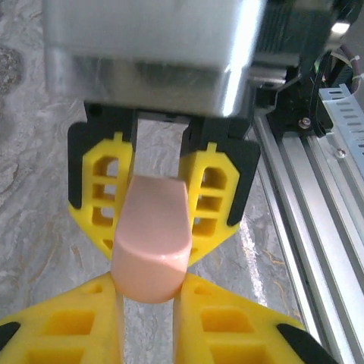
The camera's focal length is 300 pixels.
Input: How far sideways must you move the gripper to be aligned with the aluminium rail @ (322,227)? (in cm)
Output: right: 17.5 cm
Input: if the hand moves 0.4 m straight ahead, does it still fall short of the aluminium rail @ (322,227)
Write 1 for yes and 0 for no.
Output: 0
